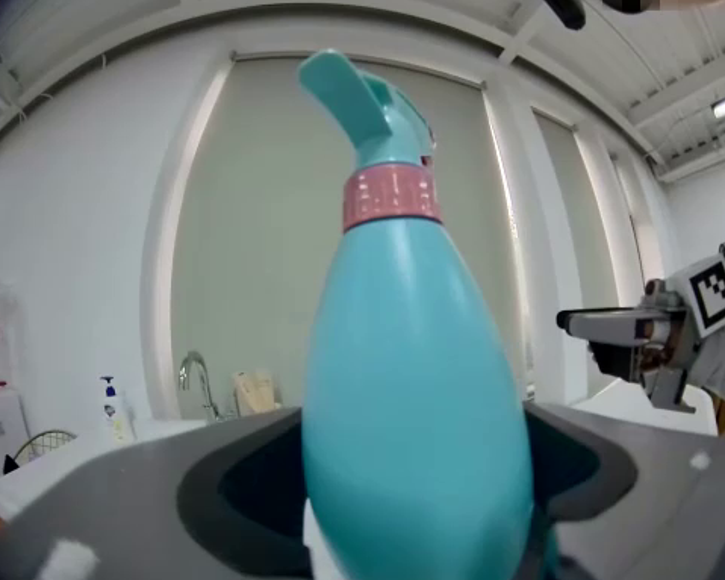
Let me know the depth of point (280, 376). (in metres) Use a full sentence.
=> The camera sees point (280, 376) at a depth of 0.757 metres.
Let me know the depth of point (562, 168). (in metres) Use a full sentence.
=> The camera sees point (562, 168) at a depth of 1.119 metres.
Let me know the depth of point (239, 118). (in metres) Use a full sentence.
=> The camera sees point (239, 118) at a depth of 0.904 metres.
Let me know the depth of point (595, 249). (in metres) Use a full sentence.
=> The camera sees point (595, 249) at a depth of 1.052 metres.
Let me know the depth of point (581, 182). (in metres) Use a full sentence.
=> The camera sees point (581, 182) at a depth of 1.143 metres.
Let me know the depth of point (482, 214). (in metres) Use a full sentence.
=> The camera sees point (482, 214) at a depth of 0.954 metres.
